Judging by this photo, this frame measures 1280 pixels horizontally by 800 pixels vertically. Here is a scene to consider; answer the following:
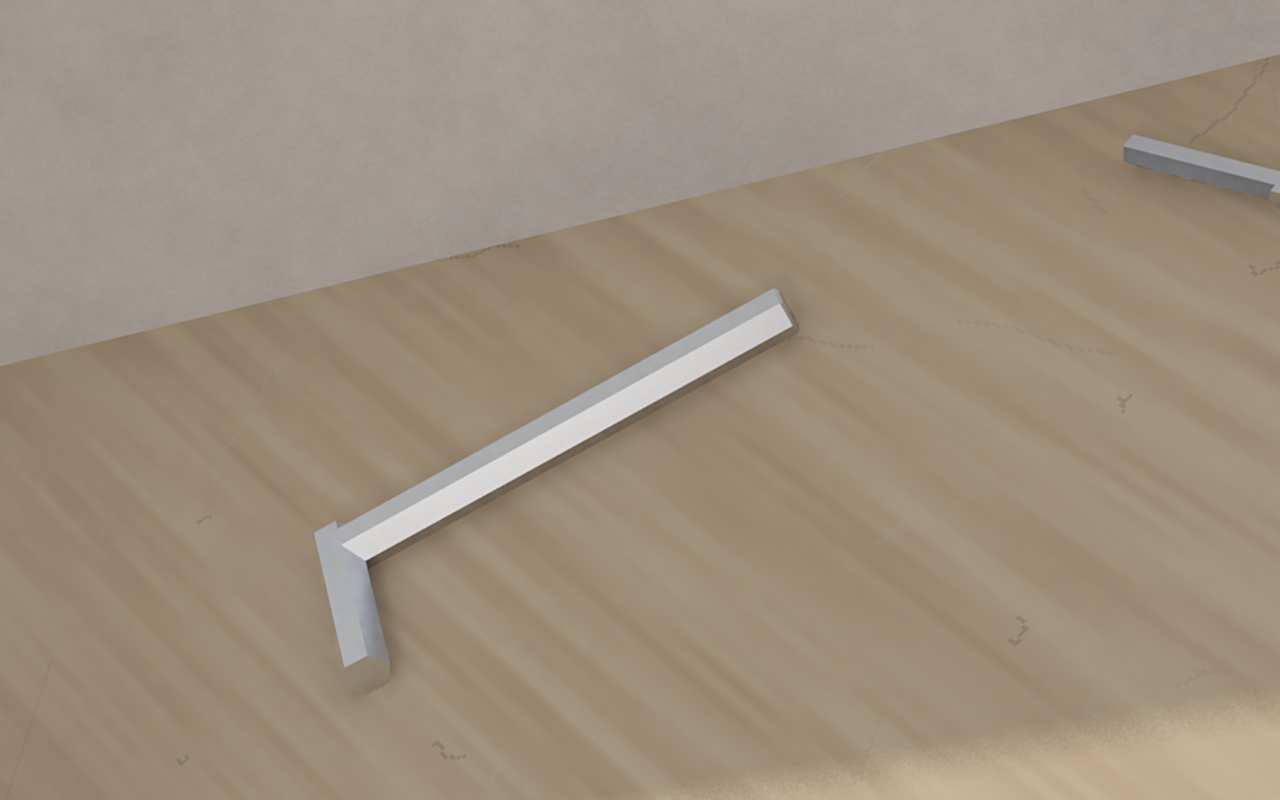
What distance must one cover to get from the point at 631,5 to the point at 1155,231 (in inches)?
3.44

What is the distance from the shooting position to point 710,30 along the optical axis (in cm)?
56.5

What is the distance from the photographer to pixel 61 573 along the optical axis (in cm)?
60.5

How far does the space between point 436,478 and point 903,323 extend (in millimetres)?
75

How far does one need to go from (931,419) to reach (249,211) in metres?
0.136

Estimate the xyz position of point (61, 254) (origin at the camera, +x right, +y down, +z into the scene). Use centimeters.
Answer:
(-9.7, -2.4, 62.8)

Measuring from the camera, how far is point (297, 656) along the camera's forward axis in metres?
0.564

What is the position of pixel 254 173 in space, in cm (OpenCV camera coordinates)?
(-6.2, -3.7, 60.5)

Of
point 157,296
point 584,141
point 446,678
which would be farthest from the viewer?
point 157,296

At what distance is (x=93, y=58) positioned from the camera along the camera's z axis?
0.591 meters

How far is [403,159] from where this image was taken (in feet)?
1.959

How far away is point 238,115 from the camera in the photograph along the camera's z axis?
596 mm

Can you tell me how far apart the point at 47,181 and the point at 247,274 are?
0.036 m

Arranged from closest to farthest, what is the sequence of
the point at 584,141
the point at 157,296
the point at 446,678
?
the point at 446,678 < the point at 584,141 < the point at 157,296

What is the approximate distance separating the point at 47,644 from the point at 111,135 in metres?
0.083

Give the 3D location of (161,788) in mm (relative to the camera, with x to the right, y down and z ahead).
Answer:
(-71, 58, 558)

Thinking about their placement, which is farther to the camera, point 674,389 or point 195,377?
point 195,377

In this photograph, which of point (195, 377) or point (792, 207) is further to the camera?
point (195, 377)

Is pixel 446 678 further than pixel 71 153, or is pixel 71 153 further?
pixel 71 153

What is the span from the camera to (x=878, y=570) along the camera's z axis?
51.8cm

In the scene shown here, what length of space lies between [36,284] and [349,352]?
0.062m

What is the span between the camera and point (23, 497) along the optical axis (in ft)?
2.046

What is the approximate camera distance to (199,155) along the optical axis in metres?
0.604
